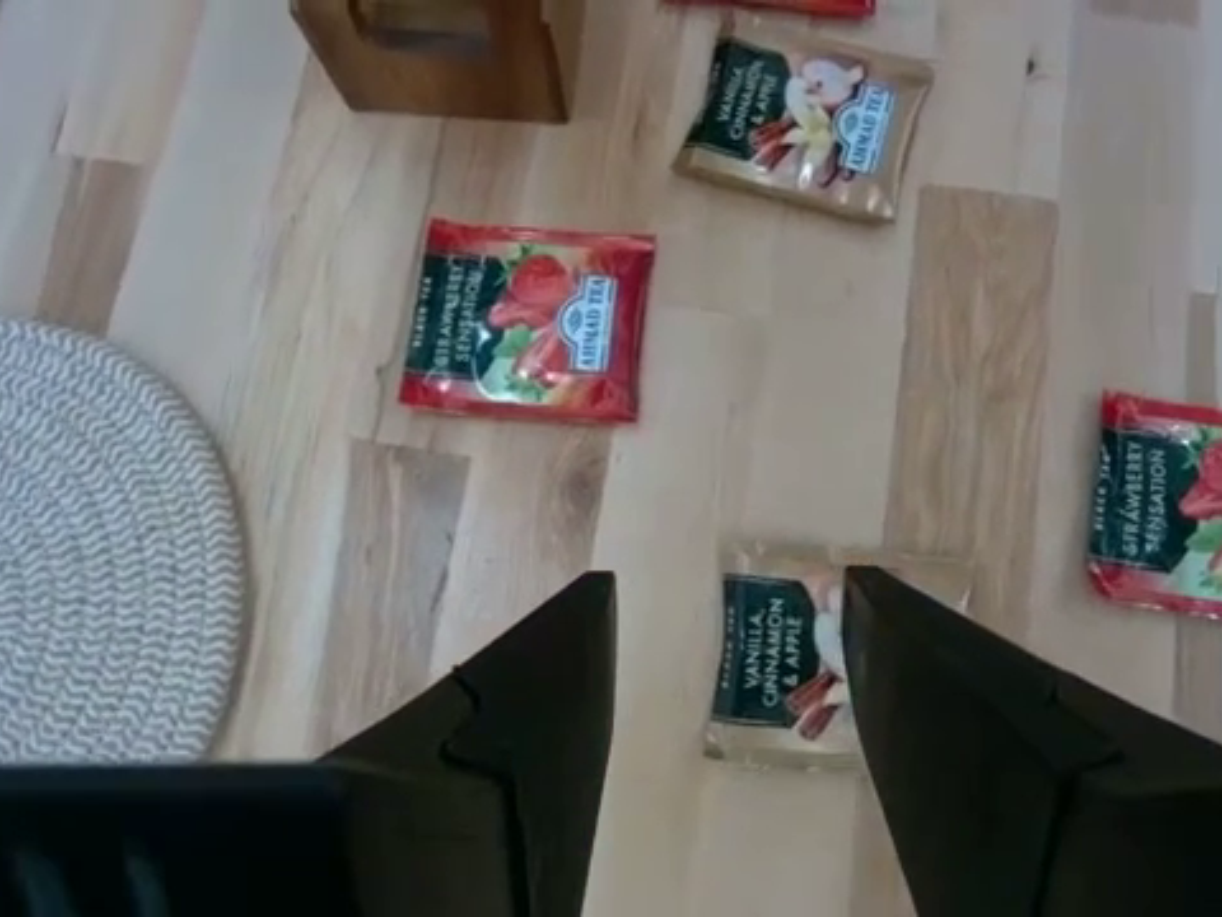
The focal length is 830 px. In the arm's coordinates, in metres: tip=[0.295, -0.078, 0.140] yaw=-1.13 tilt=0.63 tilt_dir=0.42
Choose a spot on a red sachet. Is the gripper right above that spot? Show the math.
Red sachet: at (1218, 510)
Where the gripper would land: (689, 661)
Offset right in the image ≈ 0.161 m
Offset up in the image ≈ 0.043 m
Image right, in the arm's axes = (cos(yaw), sin(yaw)) = (cos(-1.13), sin(-1.13)) = (0.427, -0.904)
Image up, in the arm's axes = (-sin(yaw), cos(yaw)) = (0.904, 0.427)
Move = offset right × image right + offset up × image up = 0.161 × (0.427, -0.904) + 0.043 × (0.904, 0.427) = (0.108, -0.127) m
Goal = tip + move = (0.295, -0.078) + (0.108, -0.127) = (0.403, -0.205) m
Distance to move = √(0.108² + (-0.127)²) = 0.167 m
Lined up (within 0.02 m)? 0.167 ≥ 0.02, so no
